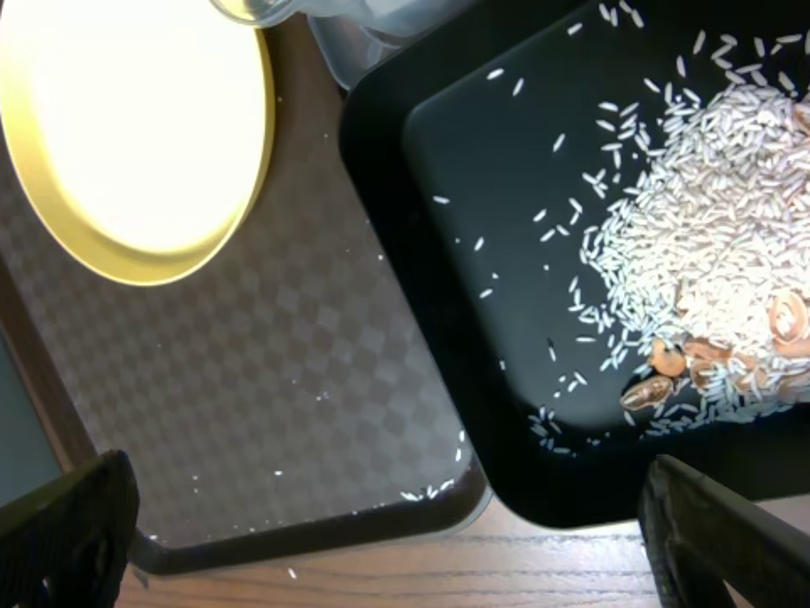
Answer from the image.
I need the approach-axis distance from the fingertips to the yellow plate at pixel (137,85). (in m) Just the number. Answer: 0.240
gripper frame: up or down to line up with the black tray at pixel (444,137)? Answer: up
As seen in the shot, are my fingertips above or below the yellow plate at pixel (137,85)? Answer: below
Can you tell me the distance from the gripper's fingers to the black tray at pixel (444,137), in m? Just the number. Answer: 0.174
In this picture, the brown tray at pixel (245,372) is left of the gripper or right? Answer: left
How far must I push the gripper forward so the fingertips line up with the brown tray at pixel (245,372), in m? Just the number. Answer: 0.191
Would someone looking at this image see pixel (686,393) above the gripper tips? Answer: yes
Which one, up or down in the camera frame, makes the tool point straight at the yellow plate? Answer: up
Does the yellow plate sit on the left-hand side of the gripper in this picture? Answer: yes
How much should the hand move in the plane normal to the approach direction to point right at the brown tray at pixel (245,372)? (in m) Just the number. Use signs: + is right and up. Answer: [-0.078, -0.093]
